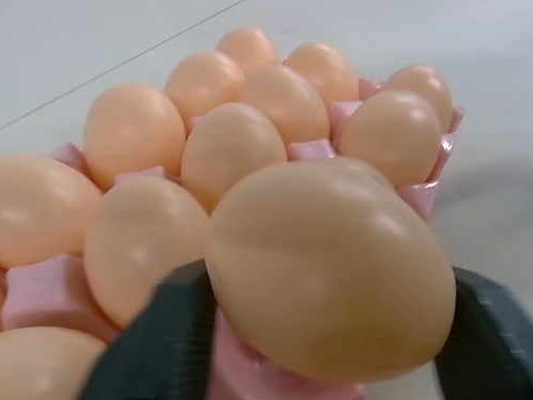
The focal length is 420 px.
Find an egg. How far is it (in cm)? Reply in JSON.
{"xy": [331, 278], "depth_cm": 7.3}
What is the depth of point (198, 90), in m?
0.197
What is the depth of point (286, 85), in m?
0.185
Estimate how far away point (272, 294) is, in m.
0.076
